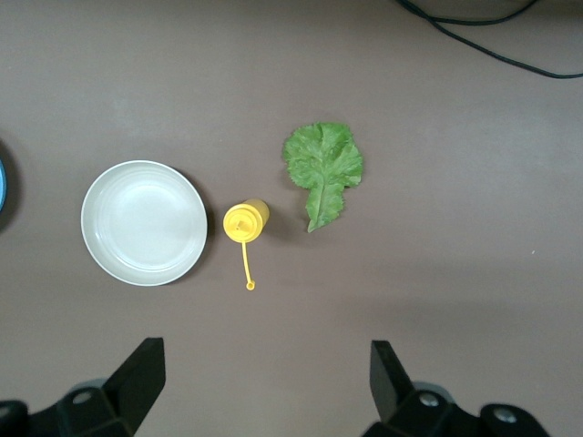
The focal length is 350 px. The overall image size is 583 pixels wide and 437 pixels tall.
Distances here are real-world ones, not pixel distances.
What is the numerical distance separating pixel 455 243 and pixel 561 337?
24.1 centimetres

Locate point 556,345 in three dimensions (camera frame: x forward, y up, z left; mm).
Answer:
(578, -208, -434)

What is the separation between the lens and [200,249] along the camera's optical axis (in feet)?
1.791

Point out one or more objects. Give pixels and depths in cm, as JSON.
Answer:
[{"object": "mustard bottle", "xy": [246, 221], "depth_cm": 41.2}, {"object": "lettuce leaf", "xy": [322, 168], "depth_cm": 53.7}]

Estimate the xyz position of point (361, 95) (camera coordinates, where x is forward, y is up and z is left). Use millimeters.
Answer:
(537, 191, -102)

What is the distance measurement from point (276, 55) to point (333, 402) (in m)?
0.573

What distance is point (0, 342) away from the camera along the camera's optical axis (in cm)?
59.7

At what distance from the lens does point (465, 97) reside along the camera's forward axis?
1.752 ft

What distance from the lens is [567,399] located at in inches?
23.20

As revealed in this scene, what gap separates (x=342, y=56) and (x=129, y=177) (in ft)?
1.227

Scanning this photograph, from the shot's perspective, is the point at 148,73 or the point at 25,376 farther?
the point at 25,376

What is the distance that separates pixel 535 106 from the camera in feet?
1.750

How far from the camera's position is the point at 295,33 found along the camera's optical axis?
0.527 meters

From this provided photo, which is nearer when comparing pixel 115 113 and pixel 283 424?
pixel 115 113

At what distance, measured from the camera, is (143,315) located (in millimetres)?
586

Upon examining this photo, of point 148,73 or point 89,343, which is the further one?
point 89,343

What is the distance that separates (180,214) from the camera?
55.7 centimetres

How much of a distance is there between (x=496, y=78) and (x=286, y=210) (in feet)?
1.241
